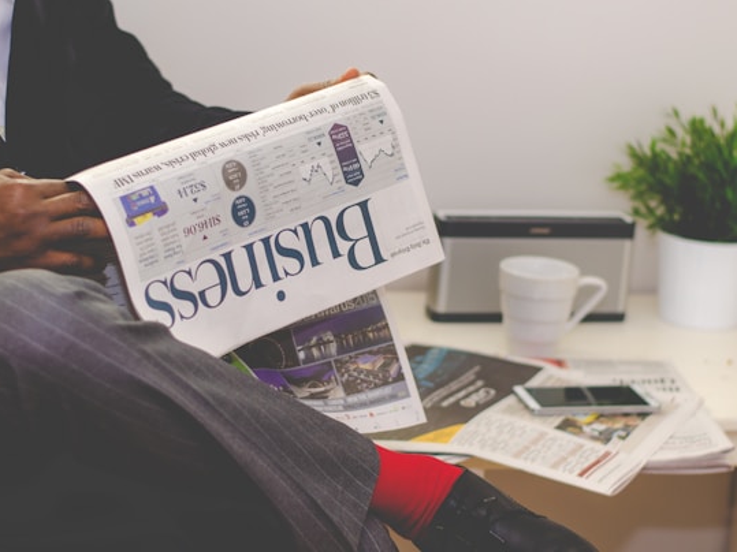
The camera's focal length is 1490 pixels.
The camera sees the surface at [167, 459] at a depth of 1.32 meters.
The distance of the smartphone at [585, 399] from the white coffee mug at [543, 301] is about 0.16 meters.
The camera's distance to the newspaper at [267, 216] comes out to 1.47 meters.
The red sock sits 1.43 meters from the camera.
